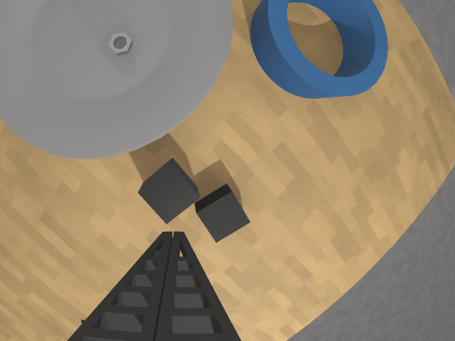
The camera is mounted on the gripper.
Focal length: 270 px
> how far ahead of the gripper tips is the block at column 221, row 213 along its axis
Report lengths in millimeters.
74 mm
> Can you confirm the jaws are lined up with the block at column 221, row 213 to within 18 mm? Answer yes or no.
no
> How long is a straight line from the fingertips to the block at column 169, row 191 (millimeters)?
65 mm
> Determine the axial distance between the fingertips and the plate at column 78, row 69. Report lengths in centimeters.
8.8 cm
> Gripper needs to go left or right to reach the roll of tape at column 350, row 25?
right
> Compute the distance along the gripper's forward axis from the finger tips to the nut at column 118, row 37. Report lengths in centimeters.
8.4 cm
